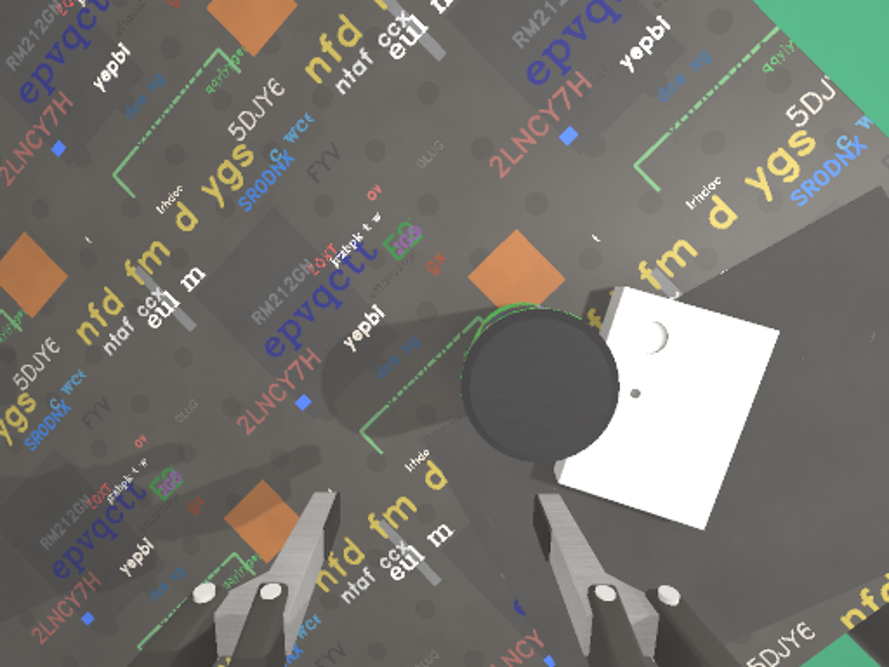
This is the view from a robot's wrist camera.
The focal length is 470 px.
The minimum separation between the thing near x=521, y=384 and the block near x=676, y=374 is 12 mm.
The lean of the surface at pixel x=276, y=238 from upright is 90°.
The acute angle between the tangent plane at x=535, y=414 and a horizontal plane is 0°.
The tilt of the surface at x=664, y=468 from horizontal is 0°.
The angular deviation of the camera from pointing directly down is 8°.
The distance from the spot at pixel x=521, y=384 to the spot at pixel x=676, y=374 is 140 mm.
